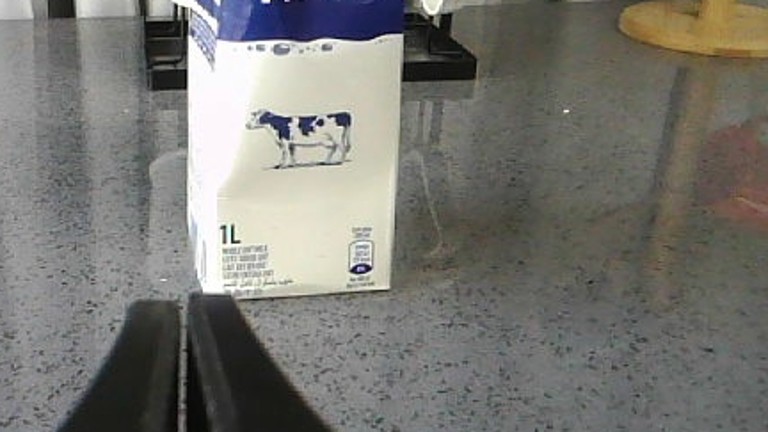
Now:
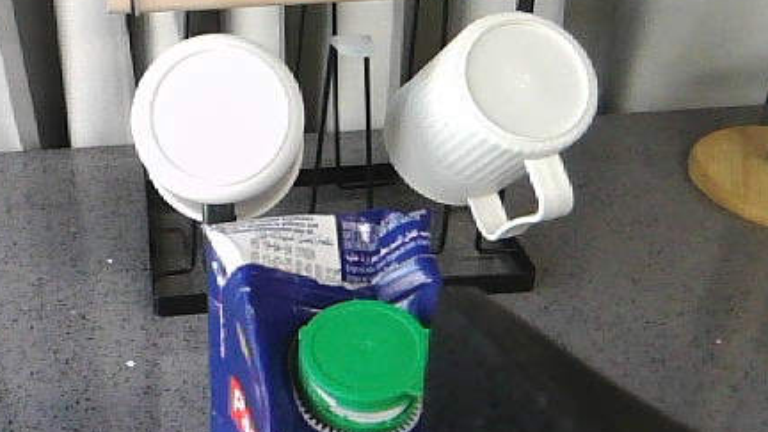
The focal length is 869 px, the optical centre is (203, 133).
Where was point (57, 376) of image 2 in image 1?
[62, 115]
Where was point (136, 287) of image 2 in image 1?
[132, 78]
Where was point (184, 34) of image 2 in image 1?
out of view
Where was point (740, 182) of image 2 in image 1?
[662, 23]
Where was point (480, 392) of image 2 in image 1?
on the gripper
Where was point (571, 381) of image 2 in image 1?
on the gripper
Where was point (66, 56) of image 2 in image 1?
out of view
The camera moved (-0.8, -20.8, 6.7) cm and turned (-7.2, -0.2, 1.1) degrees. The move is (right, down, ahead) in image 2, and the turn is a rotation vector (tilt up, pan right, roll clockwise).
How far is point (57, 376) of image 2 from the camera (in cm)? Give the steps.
Same point in image 1: (62, 115)
Lens distortion: small
Without the rotation = (62, 115) rotated by (7.2, 0.2, -1.1) degrees = (62, 8)
Disparity in y = 8 − 376 = -368 px
Pixels from centre = 8 − 133 = -125 px
Depth = (focal length × move down − pixels from centre × move ahead) / disparity = (869 × (-20.8) − (-125) × 6.7) / (-368) = (-18075.2 − (-837.5)) / (-368) = -17237.7 / (-368) = 46.8 cm
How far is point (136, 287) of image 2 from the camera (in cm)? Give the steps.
Same point in image 1: (132, 78)
Lens distortion: small
Without the rotation = (132, 78) rotated by (7.2, 0.2, -1.1) degrees = (132, -32)
Disparity in y = -32 − 287 = -319 px
Pixels from centre = -32 − 133 = -165 px
Depth = (focal length × move down − pixels from centre × move ahead) / disparity = (869 × (-20.8) − (-165) × 6.7) / (-319) = (-18075.2 − (-1105.5)) / (-319) = -16969.7 / (-319) = 53.2 cm
